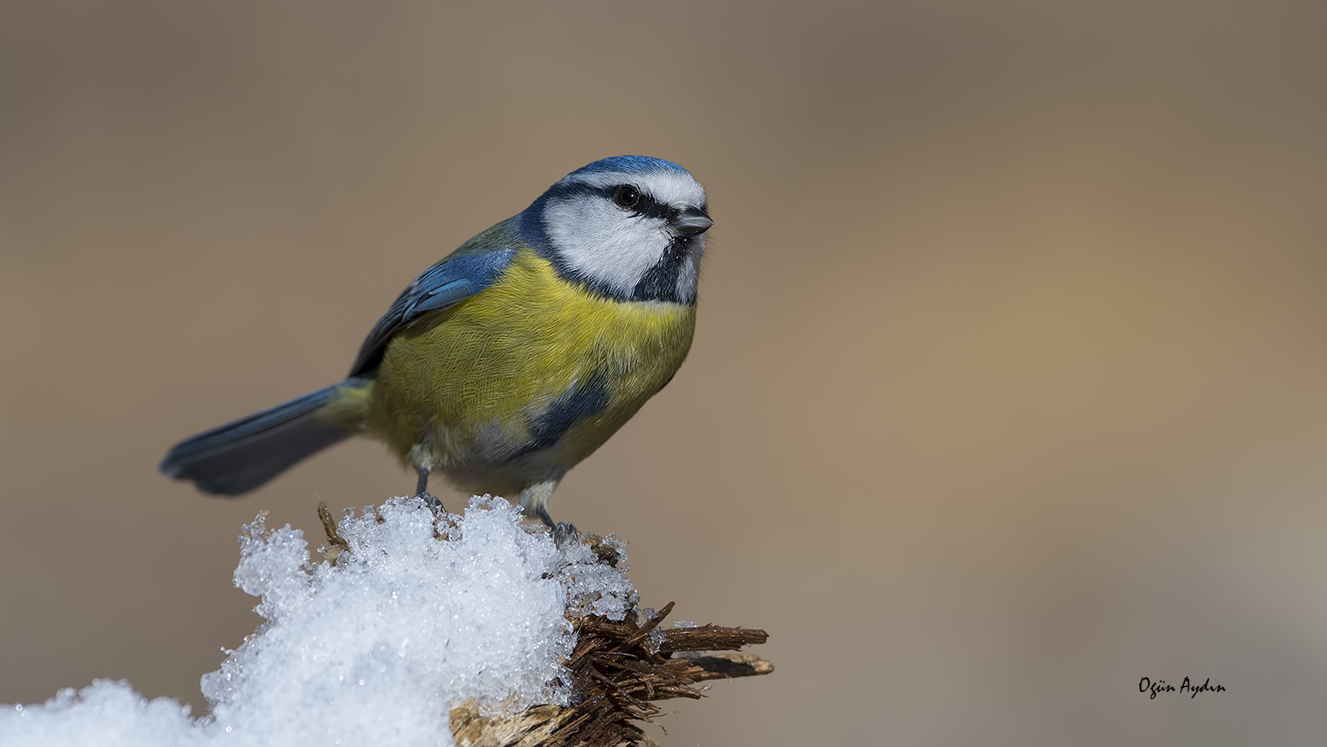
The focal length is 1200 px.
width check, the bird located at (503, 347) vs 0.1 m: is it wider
no
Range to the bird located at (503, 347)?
0.210 m
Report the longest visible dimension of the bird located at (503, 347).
0.103 m
